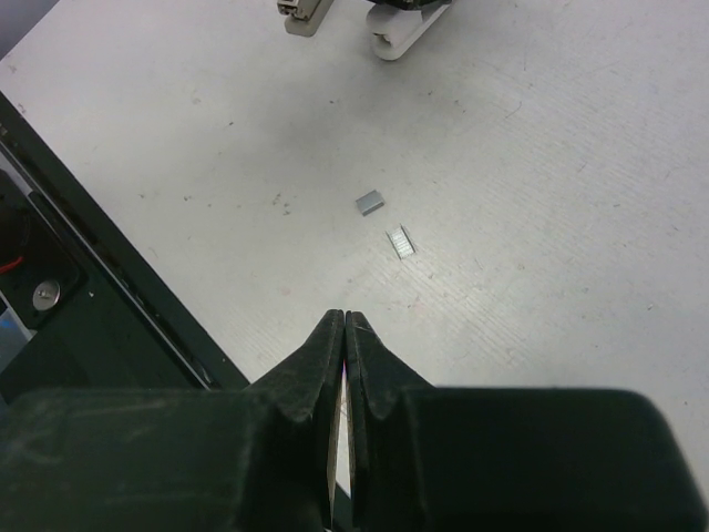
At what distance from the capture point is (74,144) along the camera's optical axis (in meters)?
0.453

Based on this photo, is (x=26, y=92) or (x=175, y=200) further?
(x=26, y=92)

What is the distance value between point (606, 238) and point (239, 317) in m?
0.272

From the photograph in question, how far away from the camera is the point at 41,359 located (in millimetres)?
379

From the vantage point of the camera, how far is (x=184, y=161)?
0.406 metres

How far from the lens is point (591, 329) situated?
278 millimetres

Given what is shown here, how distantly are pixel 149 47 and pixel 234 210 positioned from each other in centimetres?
24.0

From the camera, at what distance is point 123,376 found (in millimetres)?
356

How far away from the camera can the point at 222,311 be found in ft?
1.150

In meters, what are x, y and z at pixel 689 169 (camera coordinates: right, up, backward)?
(0.227, 0.064, -0.290)

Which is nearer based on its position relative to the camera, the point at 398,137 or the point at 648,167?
the point at 648,167

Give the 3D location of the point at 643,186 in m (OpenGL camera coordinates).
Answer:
(0.199, 0.053, -0.295)

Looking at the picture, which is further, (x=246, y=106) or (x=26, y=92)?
(x=26, y=92)

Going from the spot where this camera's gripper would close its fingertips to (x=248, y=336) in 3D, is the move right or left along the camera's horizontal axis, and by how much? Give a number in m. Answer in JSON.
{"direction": "left", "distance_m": 0.077}

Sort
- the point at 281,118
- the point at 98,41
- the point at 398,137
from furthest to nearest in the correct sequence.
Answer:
the point at 98,41, the point at 281,118, the point at 398,137

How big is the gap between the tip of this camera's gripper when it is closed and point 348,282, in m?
0.180

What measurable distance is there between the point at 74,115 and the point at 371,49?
329mm

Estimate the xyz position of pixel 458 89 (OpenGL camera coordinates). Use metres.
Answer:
(0.086, 0.142, -0.353)

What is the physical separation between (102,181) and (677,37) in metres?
0.506

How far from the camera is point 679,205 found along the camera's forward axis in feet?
0.937

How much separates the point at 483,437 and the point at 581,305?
289mm

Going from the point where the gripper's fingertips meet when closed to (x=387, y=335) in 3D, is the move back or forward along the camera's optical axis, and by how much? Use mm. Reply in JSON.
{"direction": "forward", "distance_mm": 161}

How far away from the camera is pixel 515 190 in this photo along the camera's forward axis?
12.47 inches

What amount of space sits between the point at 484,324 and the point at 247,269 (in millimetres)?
188

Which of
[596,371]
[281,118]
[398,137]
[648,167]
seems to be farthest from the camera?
[281,118]

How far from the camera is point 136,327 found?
1.206 ft

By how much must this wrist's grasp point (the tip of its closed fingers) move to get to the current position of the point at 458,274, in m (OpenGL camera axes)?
(0.078, 0.012, -0.161)
